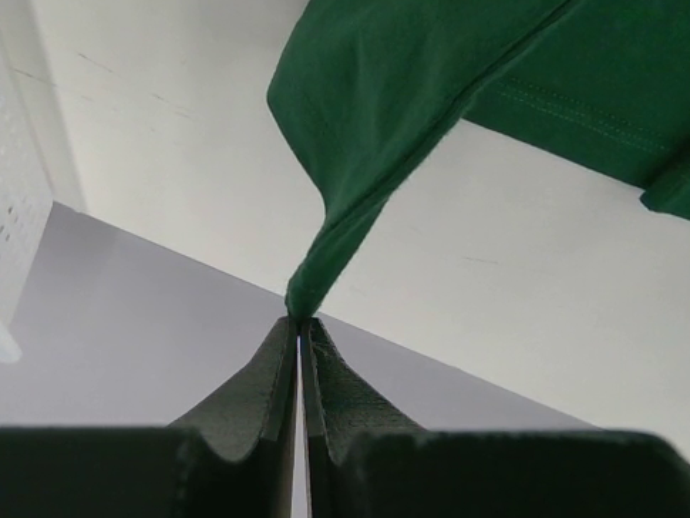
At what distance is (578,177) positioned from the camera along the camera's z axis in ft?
0.74

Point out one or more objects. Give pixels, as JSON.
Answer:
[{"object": "cloth", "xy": [444, 70]}]

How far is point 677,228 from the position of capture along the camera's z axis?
0.761ft

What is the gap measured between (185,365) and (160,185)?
0.488ft

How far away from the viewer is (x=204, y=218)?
13.16 inches

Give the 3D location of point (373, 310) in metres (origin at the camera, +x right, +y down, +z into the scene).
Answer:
(0.018, 0.033, 0.358)

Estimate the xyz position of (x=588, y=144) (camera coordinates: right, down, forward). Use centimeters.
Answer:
(8.8, -4.2, 20.9)

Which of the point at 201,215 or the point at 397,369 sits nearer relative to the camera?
the point at 201,215

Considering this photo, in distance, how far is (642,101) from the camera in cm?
19.1

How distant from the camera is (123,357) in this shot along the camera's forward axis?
397 millimetres

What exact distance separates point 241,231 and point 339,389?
25.0cm

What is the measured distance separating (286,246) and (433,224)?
0.313 feet

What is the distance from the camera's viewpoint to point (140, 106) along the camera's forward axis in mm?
272

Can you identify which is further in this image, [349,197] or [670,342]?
[670,342]

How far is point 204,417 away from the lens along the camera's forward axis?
0.260ft

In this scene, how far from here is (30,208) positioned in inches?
12.90

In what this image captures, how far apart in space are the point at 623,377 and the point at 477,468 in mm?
337
